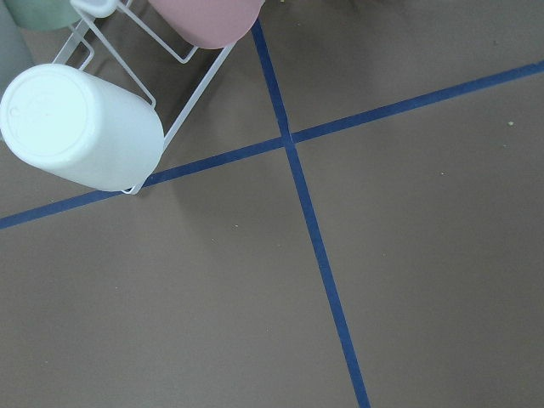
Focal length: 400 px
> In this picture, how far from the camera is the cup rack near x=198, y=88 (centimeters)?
Approx. 36.2 centimeters.
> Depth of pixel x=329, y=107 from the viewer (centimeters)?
Approx. 36.7 centimeters.
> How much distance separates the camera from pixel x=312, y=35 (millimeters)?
Approx. 369 millimeters.
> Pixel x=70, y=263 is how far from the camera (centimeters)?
Approx. 37.9 centimeters.
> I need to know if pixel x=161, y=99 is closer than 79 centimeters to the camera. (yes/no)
Yes.
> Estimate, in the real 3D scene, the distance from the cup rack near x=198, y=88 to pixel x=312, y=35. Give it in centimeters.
Approx. 11.7 centimeters.
